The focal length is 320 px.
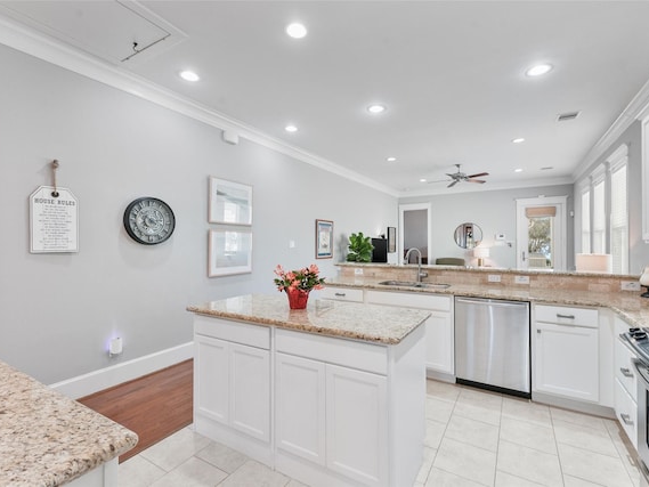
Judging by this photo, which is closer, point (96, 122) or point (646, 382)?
point (646, 382)

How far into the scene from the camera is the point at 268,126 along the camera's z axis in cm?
396

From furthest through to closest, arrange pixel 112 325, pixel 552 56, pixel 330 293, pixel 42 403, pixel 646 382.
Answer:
pixel 330 293, pixel 112 325, pixel 552 56, pixel 646 382, pixel 42 403

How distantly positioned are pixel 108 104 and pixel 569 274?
14.4 feet

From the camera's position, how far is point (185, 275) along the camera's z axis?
342 centimetres

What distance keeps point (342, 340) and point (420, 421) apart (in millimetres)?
749

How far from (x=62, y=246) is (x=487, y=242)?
7794mm

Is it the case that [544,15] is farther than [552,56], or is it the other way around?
[552,56]

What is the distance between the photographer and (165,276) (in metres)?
3.25

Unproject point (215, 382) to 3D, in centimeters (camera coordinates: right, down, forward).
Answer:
(-70, 90, 208)

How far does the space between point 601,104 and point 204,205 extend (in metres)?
4.32

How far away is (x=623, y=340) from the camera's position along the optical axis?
180 cm

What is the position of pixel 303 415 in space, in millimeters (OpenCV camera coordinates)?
(-109, 928, 1722)

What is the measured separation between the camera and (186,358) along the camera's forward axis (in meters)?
3.46

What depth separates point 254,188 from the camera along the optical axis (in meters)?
4.23

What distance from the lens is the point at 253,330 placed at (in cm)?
190

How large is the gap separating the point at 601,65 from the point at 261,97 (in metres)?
2.94

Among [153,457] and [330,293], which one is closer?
[153,457]

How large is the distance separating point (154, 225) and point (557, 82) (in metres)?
3.93

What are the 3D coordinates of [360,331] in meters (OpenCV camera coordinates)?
(0.18, 0.43, 1.56)

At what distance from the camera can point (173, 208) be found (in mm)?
3318

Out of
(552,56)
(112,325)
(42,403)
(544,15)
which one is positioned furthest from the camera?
(112,325)

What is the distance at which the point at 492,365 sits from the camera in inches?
107
